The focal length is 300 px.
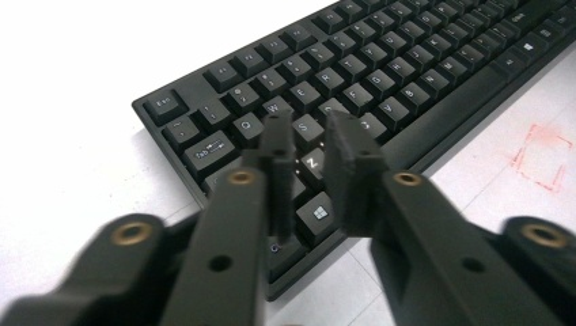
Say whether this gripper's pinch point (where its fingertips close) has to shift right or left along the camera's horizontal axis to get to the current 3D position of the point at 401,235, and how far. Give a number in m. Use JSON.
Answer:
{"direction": "right", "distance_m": 0.020}

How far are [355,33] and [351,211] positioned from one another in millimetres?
149

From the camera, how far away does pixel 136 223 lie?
0.066m

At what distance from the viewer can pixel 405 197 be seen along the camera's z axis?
6.8 centimetres

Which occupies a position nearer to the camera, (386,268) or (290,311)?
(386,268)

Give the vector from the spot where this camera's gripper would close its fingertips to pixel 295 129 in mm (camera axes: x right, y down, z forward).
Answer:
(-1, -13, 46)

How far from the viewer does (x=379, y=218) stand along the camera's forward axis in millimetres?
77

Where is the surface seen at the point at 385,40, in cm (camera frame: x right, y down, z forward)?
(6.2, -7.9, 18.9)

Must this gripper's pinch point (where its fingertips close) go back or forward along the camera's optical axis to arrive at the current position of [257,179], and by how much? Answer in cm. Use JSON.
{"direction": "back", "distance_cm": 3.0}

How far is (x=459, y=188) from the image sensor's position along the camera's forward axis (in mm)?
163

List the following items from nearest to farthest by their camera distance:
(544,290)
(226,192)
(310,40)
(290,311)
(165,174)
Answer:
(544,290) → (226,192) → (290,311) → (165,174) → (310,40)

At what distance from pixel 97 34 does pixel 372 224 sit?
234 millimetres

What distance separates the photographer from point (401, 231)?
2.53 inches

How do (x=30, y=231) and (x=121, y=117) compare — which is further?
(x=121, y=117)

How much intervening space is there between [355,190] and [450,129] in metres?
0.112

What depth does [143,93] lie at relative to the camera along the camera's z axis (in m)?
0.186

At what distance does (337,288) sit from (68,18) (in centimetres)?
26.3

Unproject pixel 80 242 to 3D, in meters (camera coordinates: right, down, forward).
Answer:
(-0.099, 0.038, 0.140)

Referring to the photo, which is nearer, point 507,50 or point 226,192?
point 226,192

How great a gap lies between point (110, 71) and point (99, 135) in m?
0.051

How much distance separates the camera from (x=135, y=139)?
0.557 ft

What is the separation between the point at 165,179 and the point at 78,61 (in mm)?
115

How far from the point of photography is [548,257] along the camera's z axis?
54 mm

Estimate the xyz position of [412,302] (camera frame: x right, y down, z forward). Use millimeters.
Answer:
(25, 29, 60)

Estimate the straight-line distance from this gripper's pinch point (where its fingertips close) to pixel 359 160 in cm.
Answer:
3.4

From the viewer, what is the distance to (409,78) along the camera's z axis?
17.8 cm

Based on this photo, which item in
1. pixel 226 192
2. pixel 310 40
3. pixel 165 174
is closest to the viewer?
pixel 226 192
